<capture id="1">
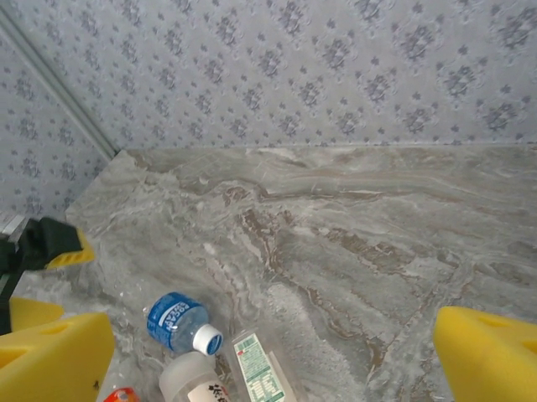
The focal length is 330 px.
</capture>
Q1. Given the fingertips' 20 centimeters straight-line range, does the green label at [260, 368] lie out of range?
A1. Yes.

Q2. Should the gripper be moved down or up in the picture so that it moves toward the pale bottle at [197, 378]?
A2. down

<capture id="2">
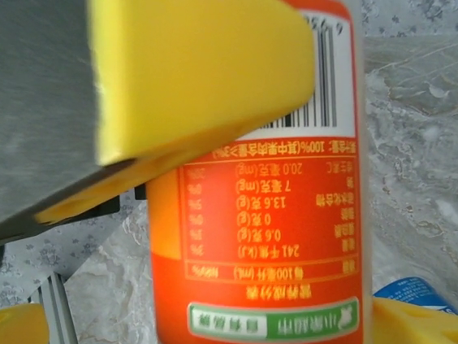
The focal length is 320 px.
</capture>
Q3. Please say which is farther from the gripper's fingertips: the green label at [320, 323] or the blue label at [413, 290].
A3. blue label

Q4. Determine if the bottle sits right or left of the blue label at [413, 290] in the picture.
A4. left

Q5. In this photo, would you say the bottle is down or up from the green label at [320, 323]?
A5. up

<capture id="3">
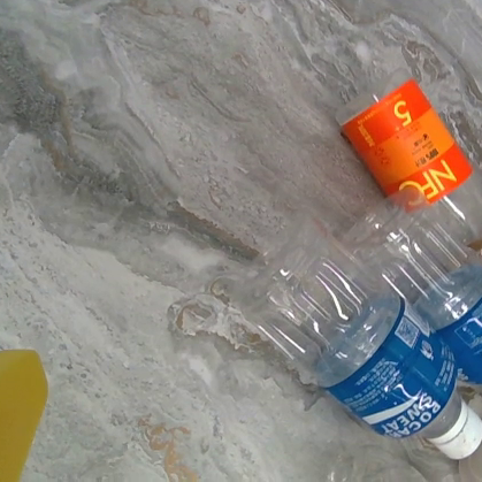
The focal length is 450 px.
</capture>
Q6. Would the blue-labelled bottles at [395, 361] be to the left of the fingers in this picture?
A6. No.

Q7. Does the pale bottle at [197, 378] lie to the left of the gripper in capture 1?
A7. Yes.

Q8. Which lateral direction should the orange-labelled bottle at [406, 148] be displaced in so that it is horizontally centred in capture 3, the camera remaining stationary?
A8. left

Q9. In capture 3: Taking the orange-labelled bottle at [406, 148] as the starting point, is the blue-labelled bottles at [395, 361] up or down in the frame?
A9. down

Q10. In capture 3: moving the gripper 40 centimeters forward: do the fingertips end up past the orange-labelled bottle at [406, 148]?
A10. Yes.

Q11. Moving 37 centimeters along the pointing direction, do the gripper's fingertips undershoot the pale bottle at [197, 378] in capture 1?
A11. No.

